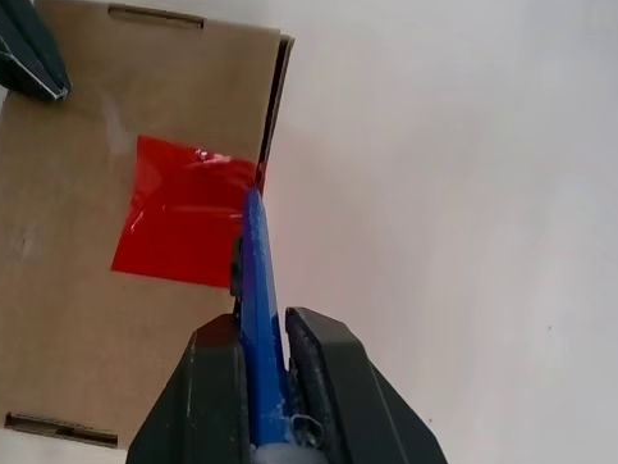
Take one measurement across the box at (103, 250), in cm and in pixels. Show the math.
Real size ≈ 13.1 cm
Opposite edges: (52, 433), (171, 12)
Size in pixels = √((171 − 52)² + (433 − 12)²) = 437 px
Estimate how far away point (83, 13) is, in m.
0.158
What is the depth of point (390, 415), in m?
0.065
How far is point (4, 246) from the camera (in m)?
0.142
